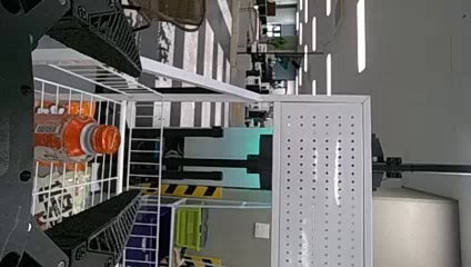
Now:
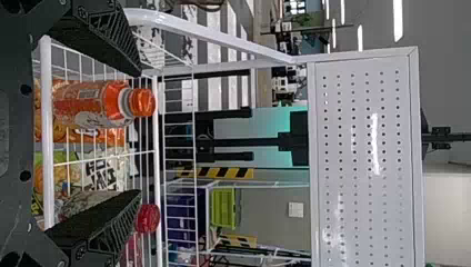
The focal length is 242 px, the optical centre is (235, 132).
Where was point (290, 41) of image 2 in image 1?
[265, 62]
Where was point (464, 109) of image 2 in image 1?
[415, 139]
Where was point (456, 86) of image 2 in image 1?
[408, 118]
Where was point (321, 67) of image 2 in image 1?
[287, 107]
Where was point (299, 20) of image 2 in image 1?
[274, 43]
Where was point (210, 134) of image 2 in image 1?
[180, 150]
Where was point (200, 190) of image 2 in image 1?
[166, 209]
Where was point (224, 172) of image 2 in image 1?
[193, 191]
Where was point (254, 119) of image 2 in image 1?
[225, 139]
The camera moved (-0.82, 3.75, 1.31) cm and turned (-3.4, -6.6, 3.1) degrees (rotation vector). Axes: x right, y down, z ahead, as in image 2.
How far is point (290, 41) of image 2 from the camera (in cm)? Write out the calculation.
In image 1: (265, 62)
Lens distortion: small
Corrected for the turn = (265, 62) rotated by (3.4, 6.6, -3.1) degrees = (290, 42)
Parallax in y = 42 - 41 = 1 px, too small to triangulate
Depth by eye ≈ 828.7 cm
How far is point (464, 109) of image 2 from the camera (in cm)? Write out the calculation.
In image 1: (415, 139)
Lens distortion: small
Corrected for the turn = (415, 139) rotated by (3.4, 6.6, -3.1) degrees = (463, 113)
Parallax in y = 113 - 109 = 4 px, too small to triangulate
Depth by eye ≈ 213.6 cm
